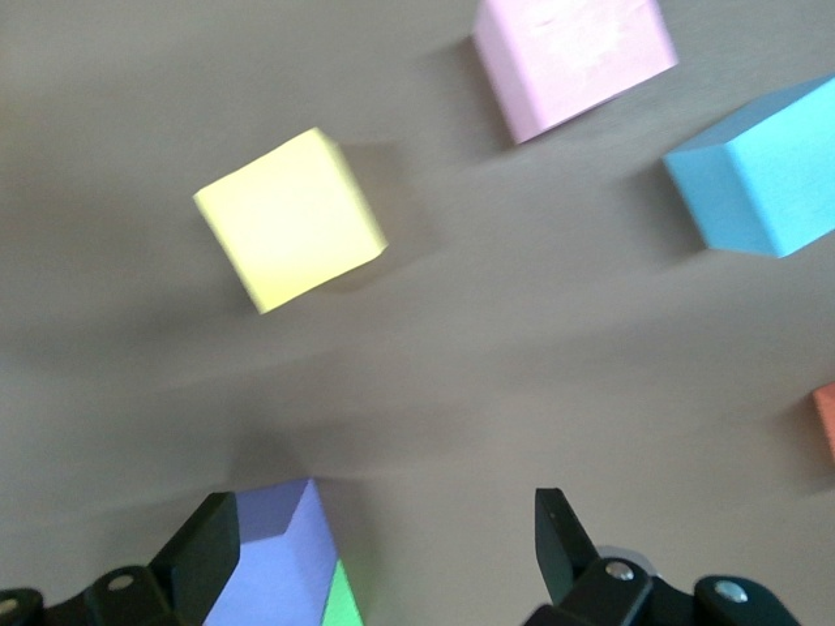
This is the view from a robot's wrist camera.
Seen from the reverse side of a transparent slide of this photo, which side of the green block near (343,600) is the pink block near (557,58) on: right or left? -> left
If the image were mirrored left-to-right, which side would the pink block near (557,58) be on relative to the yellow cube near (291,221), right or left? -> left
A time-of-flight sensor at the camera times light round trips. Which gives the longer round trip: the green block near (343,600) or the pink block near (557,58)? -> the green block
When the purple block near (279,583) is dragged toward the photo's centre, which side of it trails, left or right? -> left
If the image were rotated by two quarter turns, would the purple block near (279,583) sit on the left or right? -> right
